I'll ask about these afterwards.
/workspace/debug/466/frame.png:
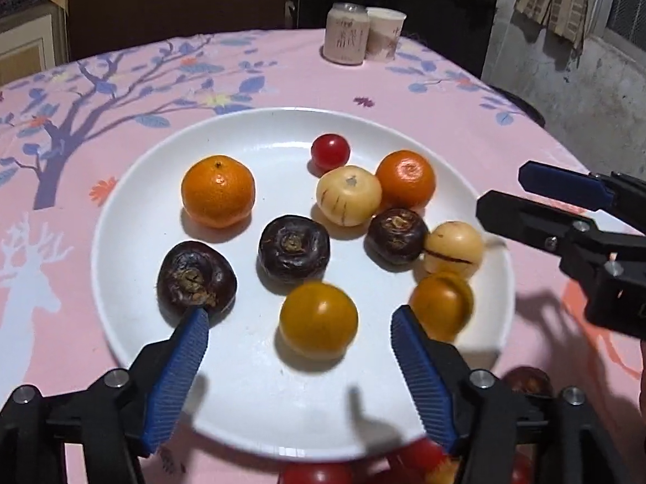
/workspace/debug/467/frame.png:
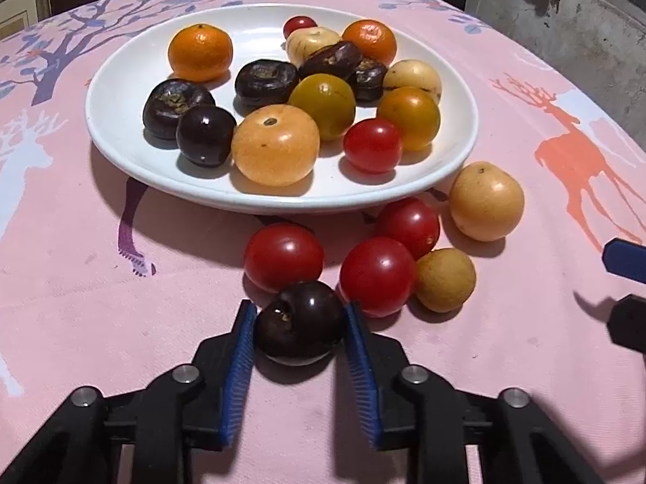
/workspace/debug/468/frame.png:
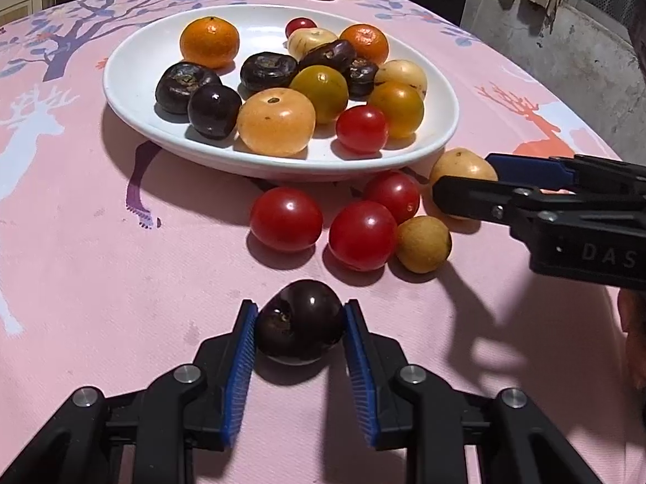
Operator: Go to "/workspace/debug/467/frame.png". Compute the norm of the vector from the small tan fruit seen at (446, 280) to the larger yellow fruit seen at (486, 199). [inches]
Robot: 1.9
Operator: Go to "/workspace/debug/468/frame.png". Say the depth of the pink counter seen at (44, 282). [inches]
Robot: 4.8
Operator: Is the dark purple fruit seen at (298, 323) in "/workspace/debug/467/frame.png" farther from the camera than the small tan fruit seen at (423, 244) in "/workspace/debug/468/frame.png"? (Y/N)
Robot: N
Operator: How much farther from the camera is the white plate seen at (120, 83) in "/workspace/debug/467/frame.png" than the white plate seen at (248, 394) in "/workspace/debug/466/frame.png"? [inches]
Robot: 1.9
